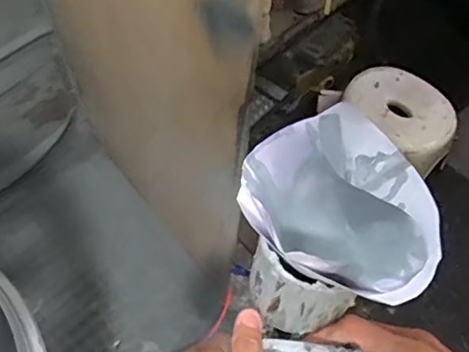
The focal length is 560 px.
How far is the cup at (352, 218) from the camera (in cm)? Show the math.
Opposite edges: (340, 102), (338, 318)
Actual size ≈ 14.2 cm
Size in the image = √((340 - 338)² + (318 - 102)²) = 216 px
Distance = focal length · actual size / size in the image = 560 · 14.2 / 216 = 36.8 cm
